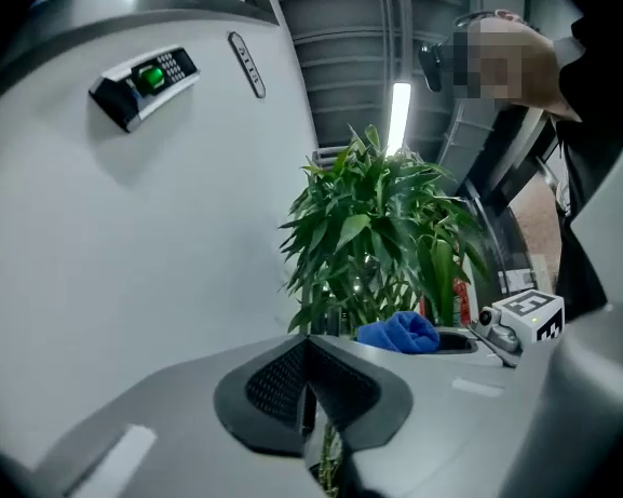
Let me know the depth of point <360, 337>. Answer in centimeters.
The depth is 15.5 cm.
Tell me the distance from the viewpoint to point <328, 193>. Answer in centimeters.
Estimated at 51.8 cm.
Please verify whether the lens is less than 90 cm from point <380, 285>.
Yes
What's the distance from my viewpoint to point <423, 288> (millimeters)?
It's 300 mm away.
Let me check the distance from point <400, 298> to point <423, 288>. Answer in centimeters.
About 13.0 cm.
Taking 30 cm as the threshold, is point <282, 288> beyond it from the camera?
Yes
